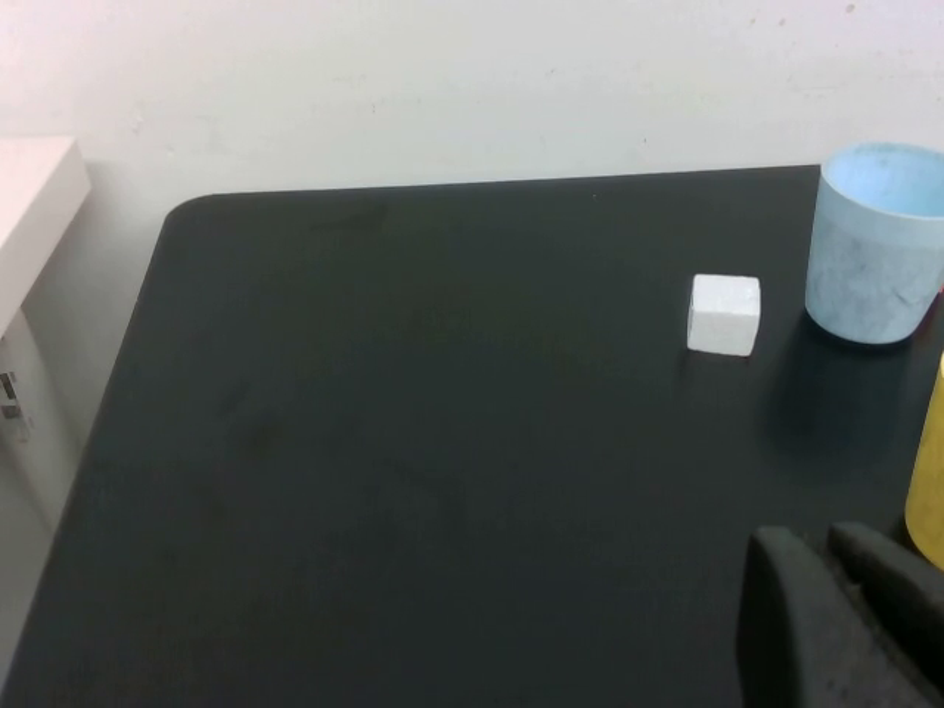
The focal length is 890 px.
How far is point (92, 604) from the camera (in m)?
0.372
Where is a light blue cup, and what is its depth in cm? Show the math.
Location: (881, 244)
Edges: (874, 143), (874, 344)
Size in pixels = 344 - 143 = 201 px
Real size ~ 10.8 cm
Depth = focal length * real size / size in pixels = 890 * 10.8 / 201 = 47.8 cm
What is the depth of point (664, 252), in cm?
56.9
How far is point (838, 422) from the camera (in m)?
0.446
